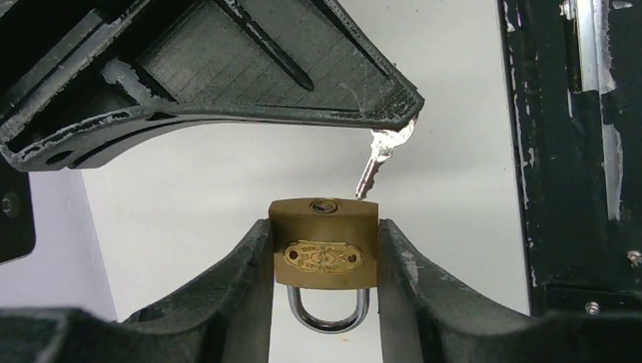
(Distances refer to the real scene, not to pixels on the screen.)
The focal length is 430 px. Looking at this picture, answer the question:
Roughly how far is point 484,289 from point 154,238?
496 millimetres

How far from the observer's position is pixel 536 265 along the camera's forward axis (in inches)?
14.22

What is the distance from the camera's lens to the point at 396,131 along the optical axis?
0.465 feet

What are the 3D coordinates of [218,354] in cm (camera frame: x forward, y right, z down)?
(6.5, -1.5, 2.6)

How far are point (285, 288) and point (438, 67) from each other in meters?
0.324

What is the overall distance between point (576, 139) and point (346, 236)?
0.868 feet

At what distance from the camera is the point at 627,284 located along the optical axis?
1.060 feet

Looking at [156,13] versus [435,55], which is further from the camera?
[435,55]

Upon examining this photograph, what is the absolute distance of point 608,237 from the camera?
32.3 cm

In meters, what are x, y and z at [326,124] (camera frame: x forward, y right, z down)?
(0.140, 0.002, -0.019)

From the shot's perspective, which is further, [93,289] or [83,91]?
[93,289]

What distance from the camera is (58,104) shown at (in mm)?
121

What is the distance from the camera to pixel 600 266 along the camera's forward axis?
0.331 metres

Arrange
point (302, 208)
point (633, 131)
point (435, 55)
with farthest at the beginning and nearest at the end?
point (435, 55) > point (633, 131) > point (302, 208)

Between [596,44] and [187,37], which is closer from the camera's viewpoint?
[187,37]

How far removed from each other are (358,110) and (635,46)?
26.4cm

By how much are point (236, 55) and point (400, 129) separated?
0.057m

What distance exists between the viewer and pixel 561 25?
310 millimetres

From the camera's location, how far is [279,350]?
0.571 m

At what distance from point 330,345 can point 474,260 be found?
0.710 ft

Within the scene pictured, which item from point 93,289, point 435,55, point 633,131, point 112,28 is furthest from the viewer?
point 93,289

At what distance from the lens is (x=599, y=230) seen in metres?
0.326

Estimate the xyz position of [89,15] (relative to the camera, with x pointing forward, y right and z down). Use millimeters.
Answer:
(117, -63, -45)
